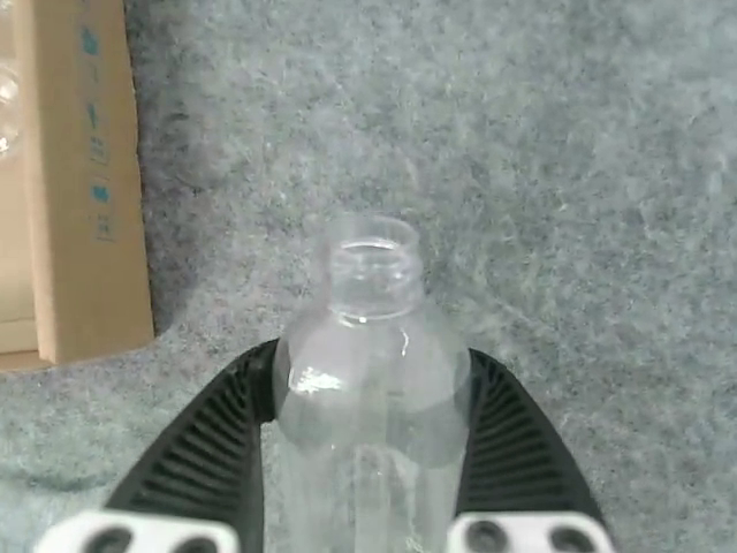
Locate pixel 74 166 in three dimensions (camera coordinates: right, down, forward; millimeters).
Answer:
(-85, -31, 145)

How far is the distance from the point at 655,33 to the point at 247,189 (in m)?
0.16

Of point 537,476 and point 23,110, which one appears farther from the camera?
point 23,110

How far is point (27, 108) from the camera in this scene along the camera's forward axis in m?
0.13

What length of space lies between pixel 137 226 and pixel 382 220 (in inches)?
3.36

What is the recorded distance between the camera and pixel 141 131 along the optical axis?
0.19 metres

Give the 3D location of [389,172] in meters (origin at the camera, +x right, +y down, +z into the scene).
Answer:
(0.004, -0.039, 0.190)

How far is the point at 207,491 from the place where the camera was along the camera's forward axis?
0.282ft

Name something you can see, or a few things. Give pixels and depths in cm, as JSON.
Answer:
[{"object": "box", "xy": [81, 173], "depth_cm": 14.8}]

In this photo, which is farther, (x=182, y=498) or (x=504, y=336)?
(x=504, y=336)

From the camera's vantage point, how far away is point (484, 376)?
0.12 metres

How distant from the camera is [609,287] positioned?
0.612ft

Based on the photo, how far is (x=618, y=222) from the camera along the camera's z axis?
0.19 m

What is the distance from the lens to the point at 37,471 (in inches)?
7.45

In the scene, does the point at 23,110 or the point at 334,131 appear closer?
the point at 23,110

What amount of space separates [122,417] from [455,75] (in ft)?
0.57

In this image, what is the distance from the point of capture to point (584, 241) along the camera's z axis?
0.614 ft

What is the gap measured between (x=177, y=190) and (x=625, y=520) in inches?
7.85
